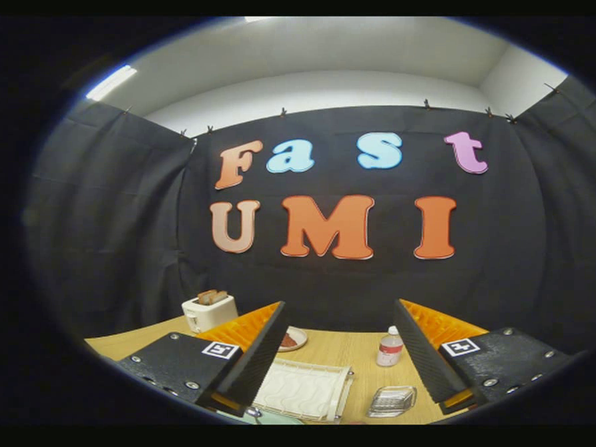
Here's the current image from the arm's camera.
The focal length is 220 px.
Between the surface at <186, 148> and the surface at <297, 143>, the lens is nearest to the surface at <297, 143>.
Between the surface at <181, 124> and the surface at <277, 85>, the lens is nearest to the surface at <277, 85>.
Measured from the camera, the surface at <519, 197> is 19.9 inches away.
In camera coordinates, the surface at <488, 138> has a depth of 22.7 inches.
The distance from the camera to the surface at <330, 249> is 29.1 inches.
